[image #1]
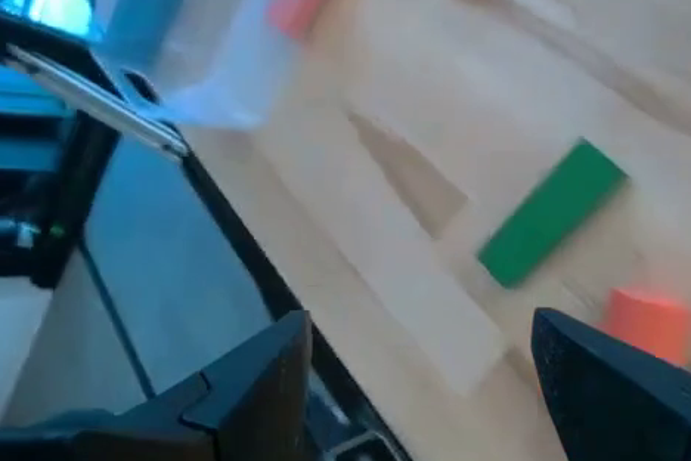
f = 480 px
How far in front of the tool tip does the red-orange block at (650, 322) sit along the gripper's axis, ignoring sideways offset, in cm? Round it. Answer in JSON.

{"answer_cm": 7}

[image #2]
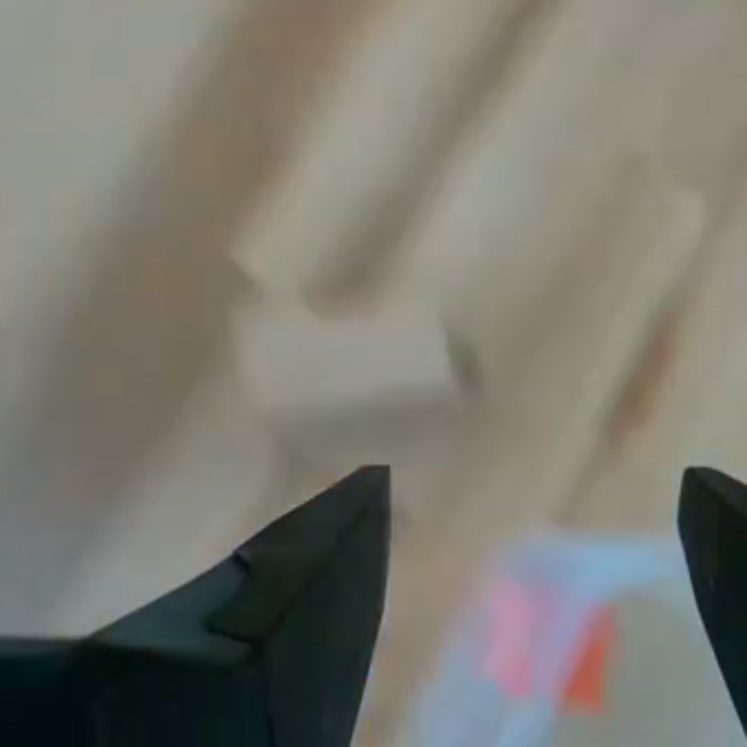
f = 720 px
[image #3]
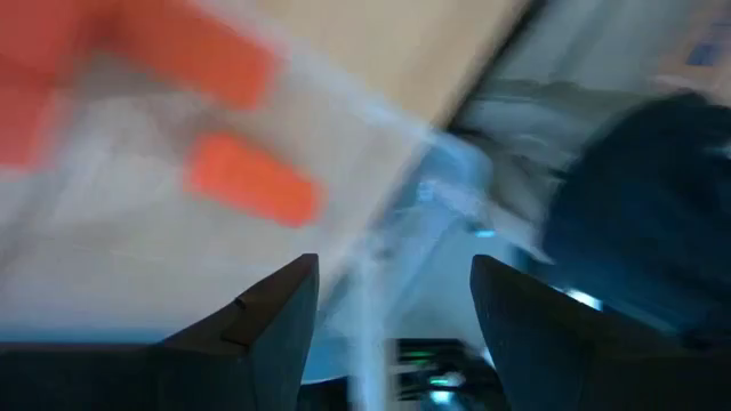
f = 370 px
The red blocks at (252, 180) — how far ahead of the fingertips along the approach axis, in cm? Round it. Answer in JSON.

{"answer_cm": 10}

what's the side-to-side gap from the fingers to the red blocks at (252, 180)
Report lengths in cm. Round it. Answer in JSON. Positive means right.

{"right_cm": -7}

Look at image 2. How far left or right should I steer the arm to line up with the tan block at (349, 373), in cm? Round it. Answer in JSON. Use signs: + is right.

{"right_cm": -5}

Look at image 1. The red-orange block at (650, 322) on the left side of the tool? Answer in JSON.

{"answer": false}

